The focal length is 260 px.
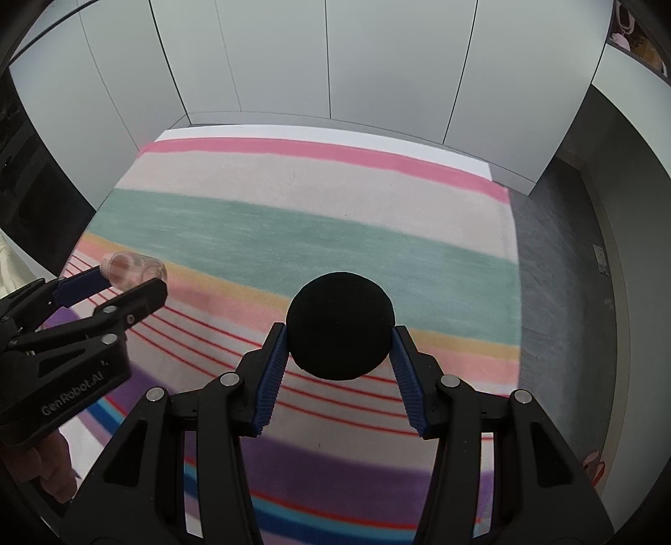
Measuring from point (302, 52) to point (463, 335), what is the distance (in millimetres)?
1022

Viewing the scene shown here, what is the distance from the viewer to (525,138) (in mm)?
677

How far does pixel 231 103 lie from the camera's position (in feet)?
3.34

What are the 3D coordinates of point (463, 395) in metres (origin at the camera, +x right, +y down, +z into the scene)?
(0.039, 0.040, 0.065)

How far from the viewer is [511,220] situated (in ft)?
0.79

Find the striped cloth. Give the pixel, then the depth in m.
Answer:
[293,234], 0.234 m

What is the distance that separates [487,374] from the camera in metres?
0.17

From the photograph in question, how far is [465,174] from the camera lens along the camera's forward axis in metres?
0.27

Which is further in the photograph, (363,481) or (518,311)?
(518,311)

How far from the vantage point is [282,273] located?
0.708ft

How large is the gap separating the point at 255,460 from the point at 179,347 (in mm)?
112

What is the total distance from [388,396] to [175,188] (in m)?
0.33

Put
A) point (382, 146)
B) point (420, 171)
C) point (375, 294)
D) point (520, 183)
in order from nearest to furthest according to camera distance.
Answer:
point (375, 294) < point (420, 171) < point (382, 146) < point (520, 183)

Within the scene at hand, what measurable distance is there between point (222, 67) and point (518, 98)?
47.34 inches

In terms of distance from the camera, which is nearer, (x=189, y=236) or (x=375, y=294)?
(x=375, y=294)

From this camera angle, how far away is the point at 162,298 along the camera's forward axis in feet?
0.43

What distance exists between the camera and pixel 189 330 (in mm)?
192

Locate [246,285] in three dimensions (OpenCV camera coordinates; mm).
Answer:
(-77, 18, 211)

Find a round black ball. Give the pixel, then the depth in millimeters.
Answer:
(341, 325), 116 millimeters
